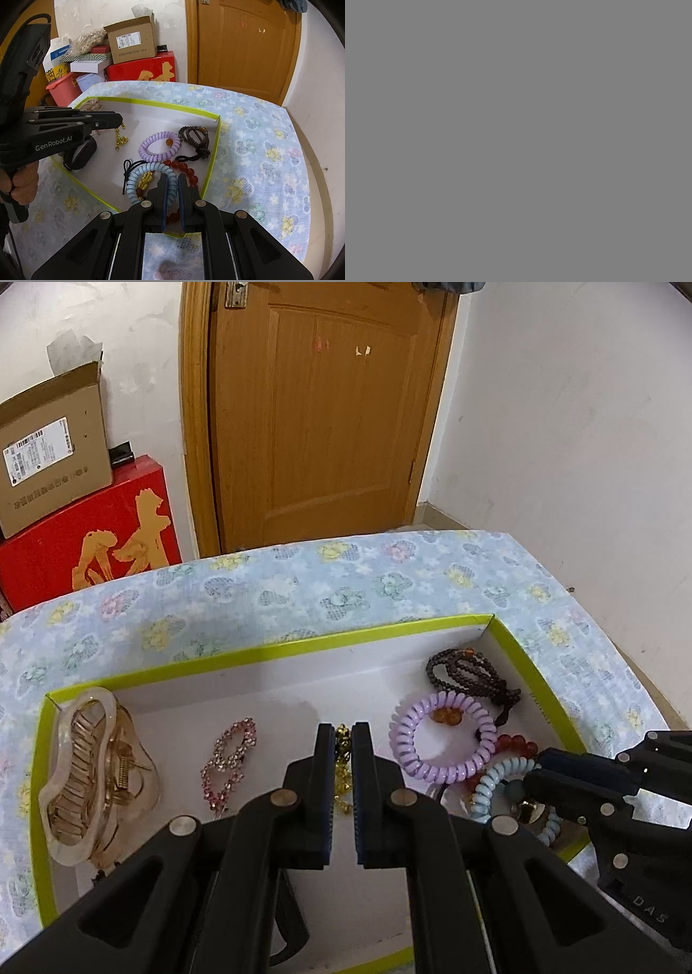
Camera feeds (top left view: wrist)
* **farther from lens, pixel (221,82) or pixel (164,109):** pixel (221,82)
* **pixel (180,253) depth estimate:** 96 mm
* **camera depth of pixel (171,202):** 119 mm
